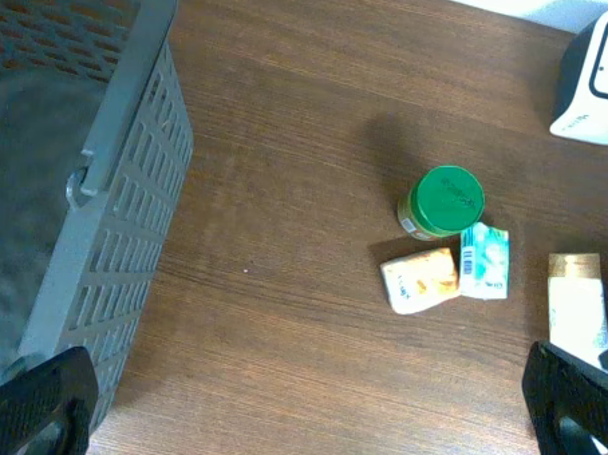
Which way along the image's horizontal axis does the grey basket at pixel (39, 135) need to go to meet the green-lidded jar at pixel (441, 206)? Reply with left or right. Right
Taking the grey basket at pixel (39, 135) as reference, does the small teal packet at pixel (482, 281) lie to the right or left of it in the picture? Right
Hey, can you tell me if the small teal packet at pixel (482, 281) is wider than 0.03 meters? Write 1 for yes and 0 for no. 1
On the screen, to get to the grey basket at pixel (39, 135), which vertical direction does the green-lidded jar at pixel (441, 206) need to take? Up
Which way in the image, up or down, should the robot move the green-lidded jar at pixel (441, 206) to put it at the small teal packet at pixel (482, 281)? Down
